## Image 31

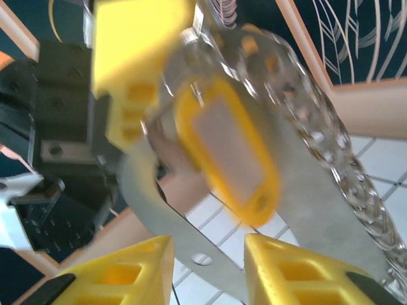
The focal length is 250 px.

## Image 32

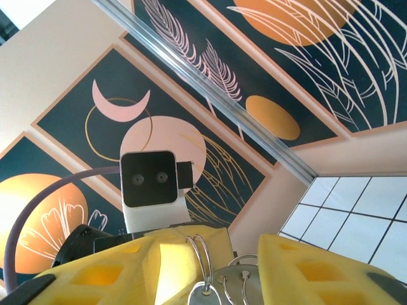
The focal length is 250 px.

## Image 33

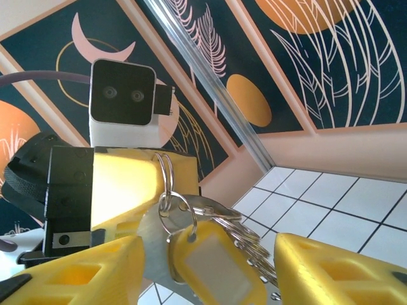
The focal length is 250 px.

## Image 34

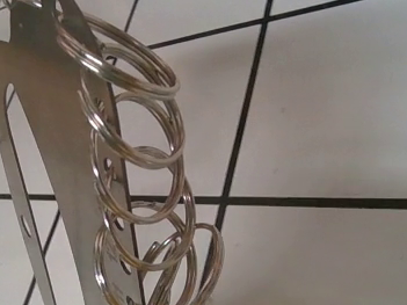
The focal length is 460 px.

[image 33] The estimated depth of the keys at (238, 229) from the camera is 9.7 cm.
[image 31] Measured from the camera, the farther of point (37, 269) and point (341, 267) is point (37, 269).
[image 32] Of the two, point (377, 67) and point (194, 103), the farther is point (194, 103).
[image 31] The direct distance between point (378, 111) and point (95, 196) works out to 52.4 cm.
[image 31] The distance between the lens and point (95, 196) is 21.8 cm.
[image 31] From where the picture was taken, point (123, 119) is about 9.0 cm away.
